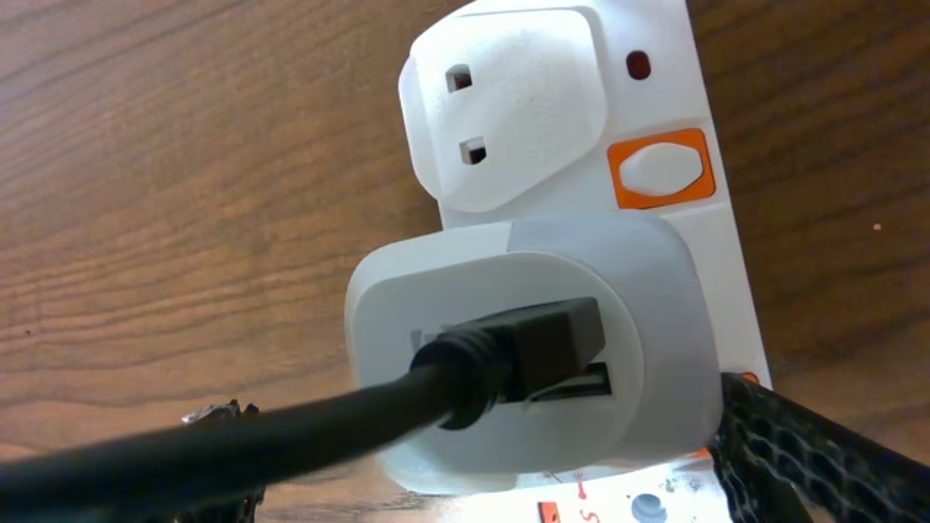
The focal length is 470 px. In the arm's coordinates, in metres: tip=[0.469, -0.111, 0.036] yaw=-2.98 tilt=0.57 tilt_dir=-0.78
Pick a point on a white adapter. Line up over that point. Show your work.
White adapter: at (435, 291)
Spot straight below the gripper: (459, 432)
Error right in the image ≈ 0.000 m
Error up in the image ≈ 0.028 m
Image right, in the arm's axes = (cos(yaw), sin(yaw)) = (cos(-2.98), sin(-2.98)) = (-0.987, -0.161)
Image up, in the arm's axes = (-sin(yaw), cos(yaw)) = (0.161, -0.987)
Move = error right × image right + error up × image up = 0.000 × (-0.987, -0.161) + 0.028 × (0.161, -0.987) = (0.005, -0.028) m
Goal = tip + move = (0.469, -0.111) + (0.005, -0.028) = (0.474, -0.139) m
Distance to move = √(0.005² + (-0.028)²) = 0.028 m
Already lined up (within 0.02 m)? 0.028 ≥ 0.02, so no
